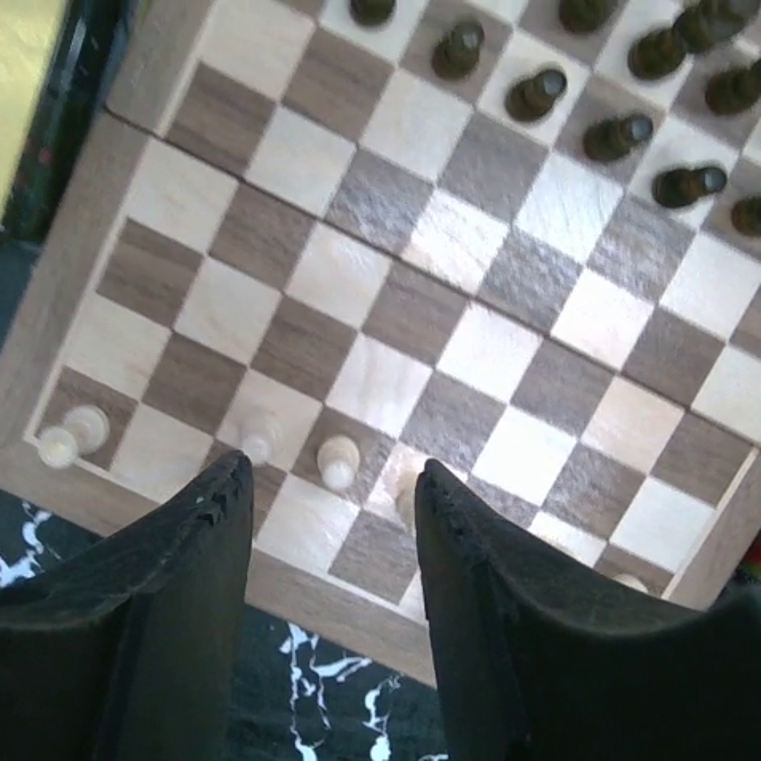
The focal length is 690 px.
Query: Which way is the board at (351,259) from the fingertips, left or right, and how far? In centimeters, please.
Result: For the board: 0.6 centimetres to the right.
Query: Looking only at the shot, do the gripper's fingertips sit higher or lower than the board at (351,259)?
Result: In the shot, the gripper's fingertips appear lower than the board at (351,259).
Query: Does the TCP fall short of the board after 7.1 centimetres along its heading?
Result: yep
